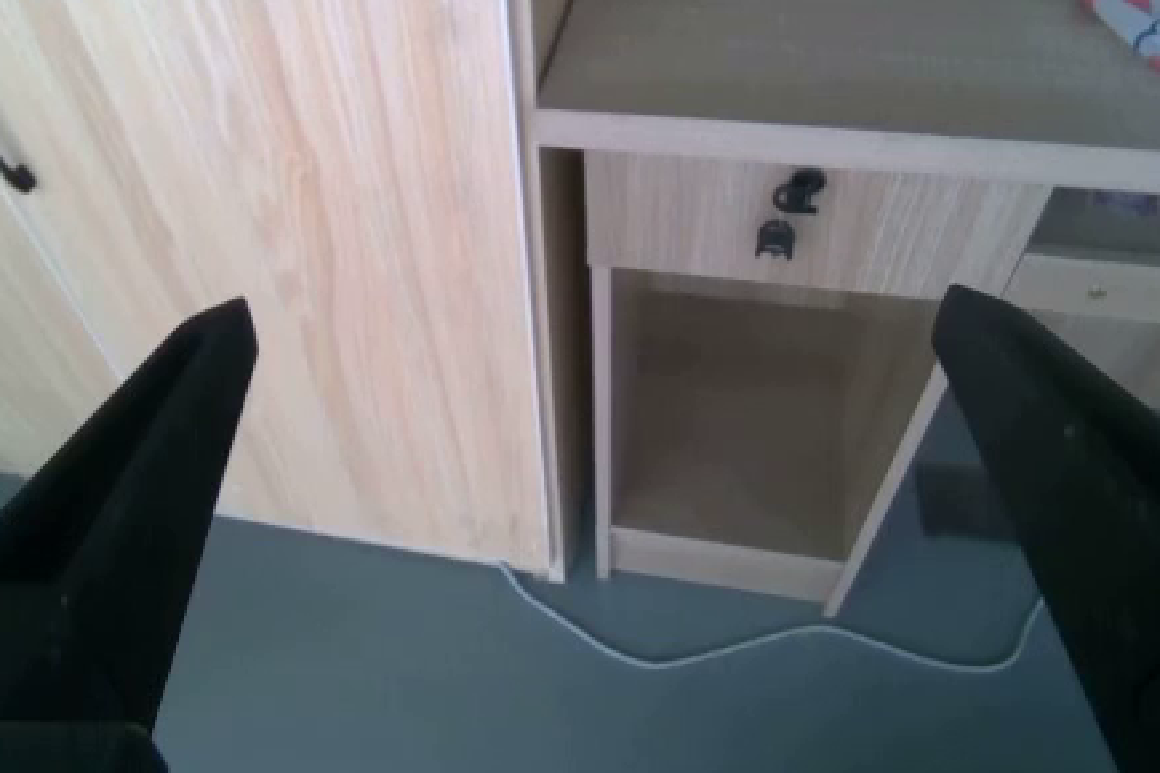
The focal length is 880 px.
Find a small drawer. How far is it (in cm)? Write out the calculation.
Pixel: (902, 235)
Opposite edges: (589, 212), (1022, 244)
Size in the image = √((1022 - 589)² + (244 - 212)²) = 434 px
Real size ≈ 27.0 cm
Depth = focal length × real size / size in the image = 880 × 27.0 / 434 = 54.7 cm
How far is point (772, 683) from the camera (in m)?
0.950
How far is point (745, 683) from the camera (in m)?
0.950
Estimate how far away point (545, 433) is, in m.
0.767
